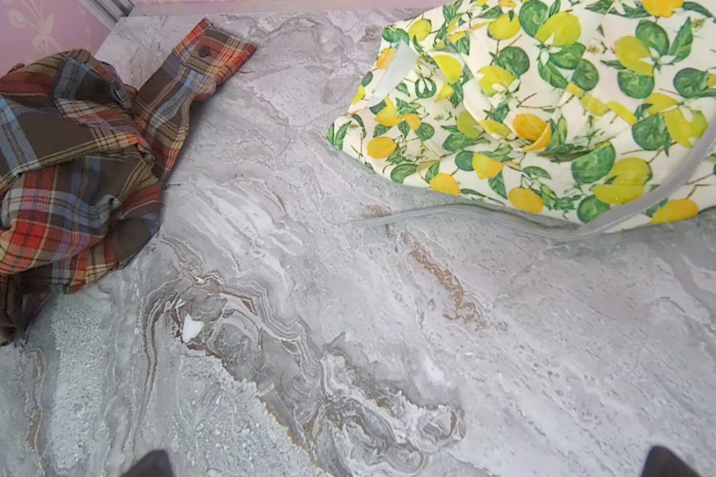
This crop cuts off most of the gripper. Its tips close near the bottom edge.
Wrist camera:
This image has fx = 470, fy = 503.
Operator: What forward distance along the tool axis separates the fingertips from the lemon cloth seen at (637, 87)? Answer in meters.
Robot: About 0.193 m.
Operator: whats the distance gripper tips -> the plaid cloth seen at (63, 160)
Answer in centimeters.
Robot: approx 41.7 cm
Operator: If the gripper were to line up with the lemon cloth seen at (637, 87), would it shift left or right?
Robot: Right.
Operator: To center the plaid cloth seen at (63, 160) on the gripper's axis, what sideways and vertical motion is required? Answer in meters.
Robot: Left 0.277 m and down 0.057 m.
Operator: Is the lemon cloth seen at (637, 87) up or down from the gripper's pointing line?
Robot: Up.
